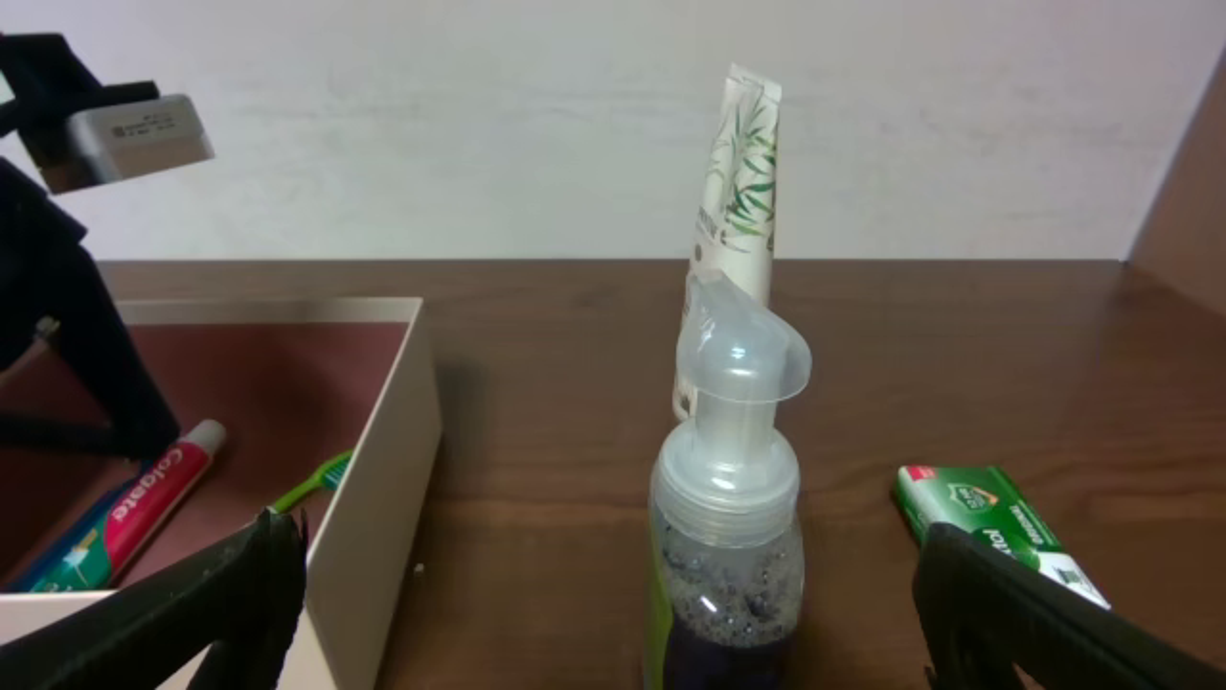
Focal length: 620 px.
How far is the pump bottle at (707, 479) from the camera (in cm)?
17.3
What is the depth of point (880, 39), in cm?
52.1
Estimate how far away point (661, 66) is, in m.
0.528
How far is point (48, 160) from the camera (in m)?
0.199
